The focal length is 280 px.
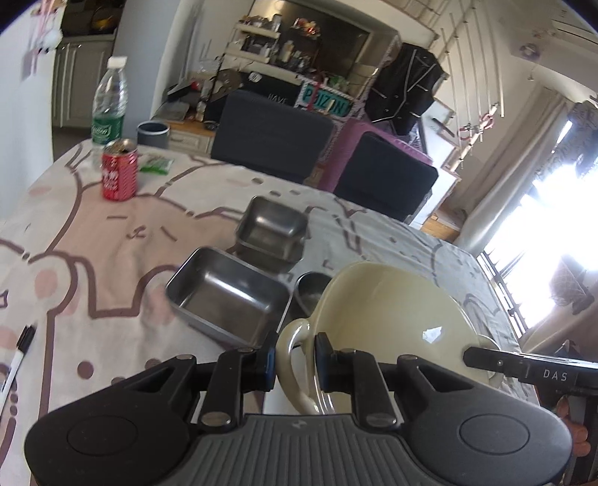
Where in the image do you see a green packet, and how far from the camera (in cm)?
(155, 163), 49.8 cm

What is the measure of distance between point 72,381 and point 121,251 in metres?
0.198

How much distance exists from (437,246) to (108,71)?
89.6cm

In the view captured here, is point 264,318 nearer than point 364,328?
No

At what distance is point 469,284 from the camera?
0.684 m

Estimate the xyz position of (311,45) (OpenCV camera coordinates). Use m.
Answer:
(0.096, -1.642, 1.518)

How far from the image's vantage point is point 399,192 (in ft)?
3.701

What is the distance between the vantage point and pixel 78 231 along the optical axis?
326mm

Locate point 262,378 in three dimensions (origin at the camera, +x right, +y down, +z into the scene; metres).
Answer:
(-0.013, 0.039, 0.097)

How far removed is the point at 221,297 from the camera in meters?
0.366

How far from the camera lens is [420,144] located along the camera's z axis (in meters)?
1.938

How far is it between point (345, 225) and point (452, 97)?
197.3 cm

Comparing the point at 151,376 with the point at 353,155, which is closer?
the point at 151,376

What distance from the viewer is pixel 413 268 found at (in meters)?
0.610

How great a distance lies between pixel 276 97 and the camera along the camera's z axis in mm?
1719

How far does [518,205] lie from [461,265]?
8.116 feet

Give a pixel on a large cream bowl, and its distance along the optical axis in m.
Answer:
(392, 314), 0.217 m

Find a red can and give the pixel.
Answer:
(119, 170)

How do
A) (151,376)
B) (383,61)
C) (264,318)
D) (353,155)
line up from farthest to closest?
(383,61) → (353,155) → (264,318) → (151,376)

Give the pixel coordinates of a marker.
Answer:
[20, 345]

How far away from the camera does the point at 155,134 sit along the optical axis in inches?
61.21

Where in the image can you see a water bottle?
(109, 106)
